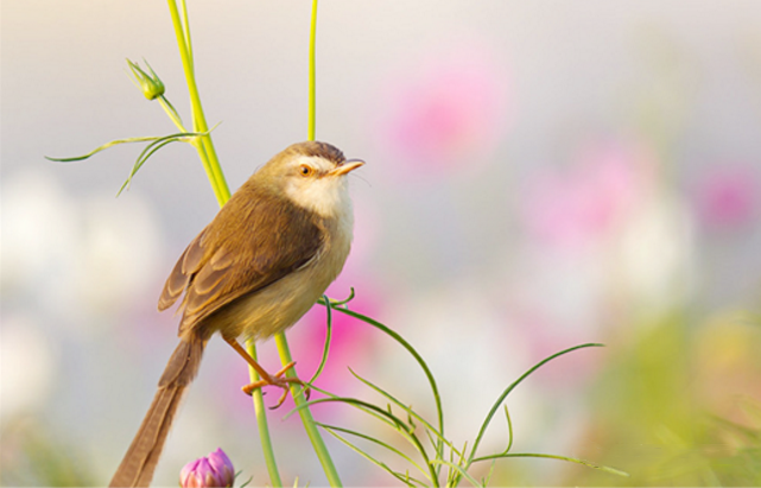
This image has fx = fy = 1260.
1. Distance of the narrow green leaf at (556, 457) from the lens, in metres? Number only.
0.328
